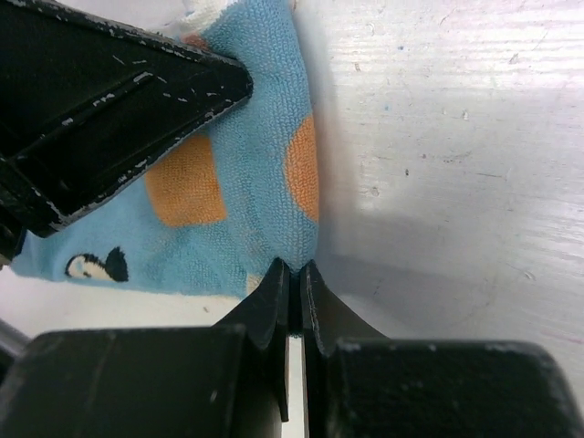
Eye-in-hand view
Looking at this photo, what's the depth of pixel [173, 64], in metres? Roughly 0.117 metres.
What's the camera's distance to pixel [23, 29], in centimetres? About 9.3 centimetres from the camera.
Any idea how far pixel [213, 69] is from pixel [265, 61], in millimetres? Around 19 millimetres, point to point.
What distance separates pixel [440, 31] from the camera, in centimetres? 11.5 centimetres, roughly.
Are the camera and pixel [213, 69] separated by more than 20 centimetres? No
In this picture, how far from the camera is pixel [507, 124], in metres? Roughly 0.113 metres from the viewpoint.
